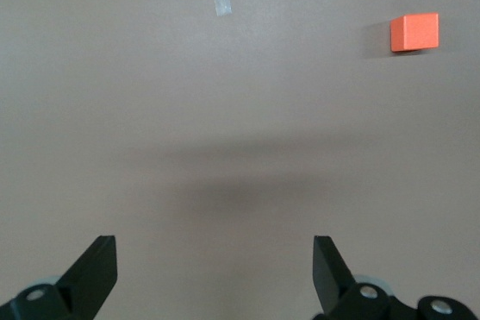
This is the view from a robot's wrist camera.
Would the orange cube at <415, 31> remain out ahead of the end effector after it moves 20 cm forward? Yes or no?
yes
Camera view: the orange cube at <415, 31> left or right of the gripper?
Looks like right.
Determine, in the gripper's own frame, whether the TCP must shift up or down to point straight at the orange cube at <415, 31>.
The gripper should go up.
